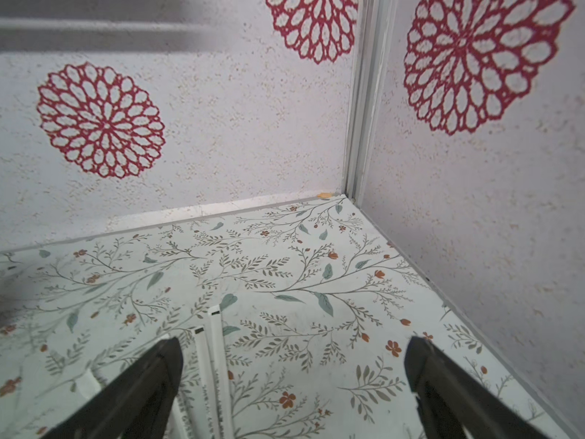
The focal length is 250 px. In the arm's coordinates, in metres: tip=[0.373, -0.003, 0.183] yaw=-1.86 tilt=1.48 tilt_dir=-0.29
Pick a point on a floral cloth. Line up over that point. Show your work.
Floral cloth: pixel (319, 293)
Spot straight below the gripper: below the image
Error right in the image ≈ 0.028 m
Error up in the image ≈ 0.185 m
Image right, in the arm's axes = (cos(yaw), sin(yaw)) = (cos(-1.86), sin(-1.86)) = (-0.285, -0.958)
Image up, in the arm's axes = (-sin(yaw), cos(yaw)) = (0.958, -0.285)
Move = error right * image right + error up * image up = 0.028 * (-0.285, -0.958) + 0.185 * (0.958, -0.285) = (0.169, -0.080) m
Goal = tip + move = (0.373, -0.003) + (0.169, -0.080) = (0.542, -0.083) m
Distance to move = sqrt(0.169^2 + (-0.080)^2) = 0.187 m
Lined up before the move (within 0.02 m)? 0.187 >= 0.02, so no
